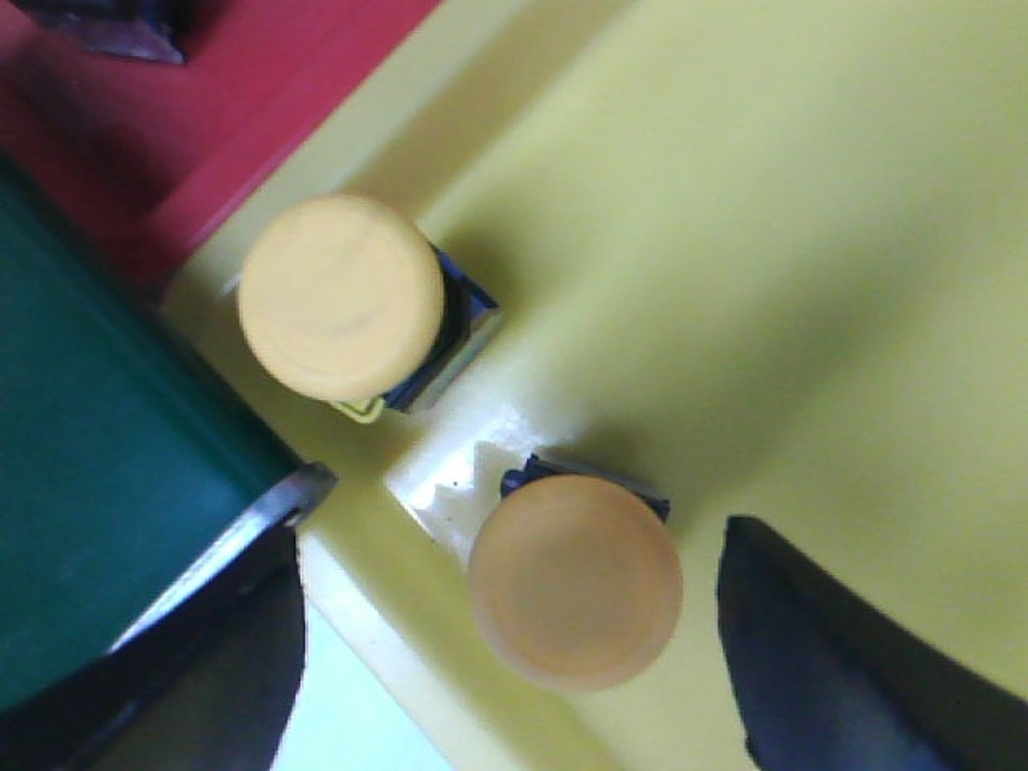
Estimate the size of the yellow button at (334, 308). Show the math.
Physical span ≈ 3.8 cm
Endpoints: (285, 382), (397, 214)
Span in pixels = √((397 − 285)² + (382 − 214)²) = 202 px
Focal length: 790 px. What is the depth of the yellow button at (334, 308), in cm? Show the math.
Distance from the camera = focal length × physical span / span in pixels = 790 × 3.8 / 202 = 14.9 cm
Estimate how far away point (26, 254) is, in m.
0.162
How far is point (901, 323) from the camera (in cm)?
20.7
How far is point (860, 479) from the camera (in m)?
0.207
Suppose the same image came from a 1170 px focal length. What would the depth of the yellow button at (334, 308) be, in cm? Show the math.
Distance from the camera = focal length × physical span / span in pixels = 1170 × 3.8 / 202 = 22.0 cm
